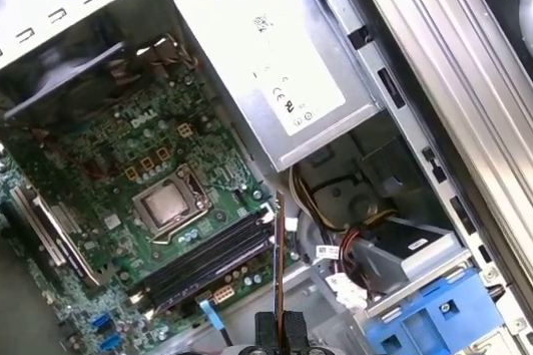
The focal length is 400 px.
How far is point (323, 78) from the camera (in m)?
0.25
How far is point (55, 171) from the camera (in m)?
0.37
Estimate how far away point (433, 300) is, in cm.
24.9
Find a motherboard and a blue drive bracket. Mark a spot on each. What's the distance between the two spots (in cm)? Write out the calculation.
Motherboard: at (133, 212), depth ≈ 39.4 cm
Blue drive bracket: at (452, 312), depth ≈ 25.5 cm
Difference across the image ≈ 25.4 cm
Depth difference = 39.4 - 25.5 = 13.9 cm
Total distance = sqrt(difference across the image^2 + depth difference^2) = sqrt(25.4^2 + 13.9^2) = 29.0 cm
